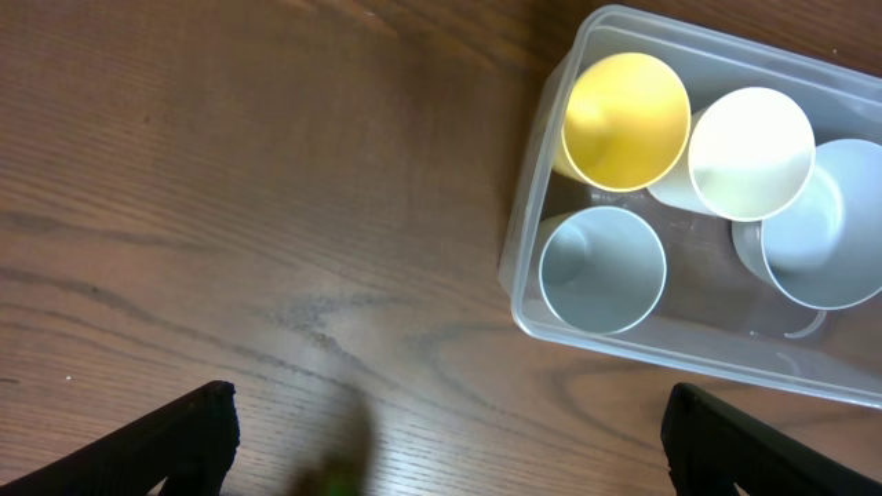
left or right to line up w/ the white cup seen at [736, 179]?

right

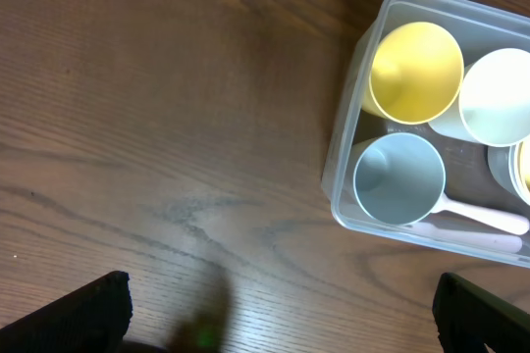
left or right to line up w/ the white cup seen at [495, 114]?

right

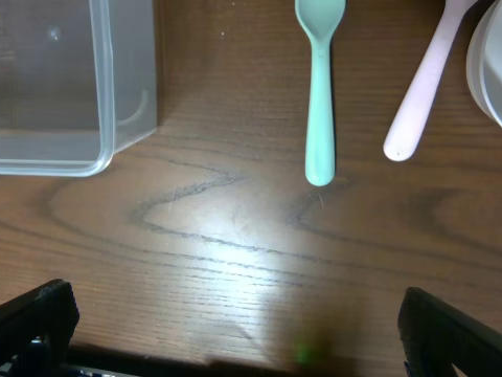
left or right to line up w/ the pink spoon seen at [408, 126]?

right

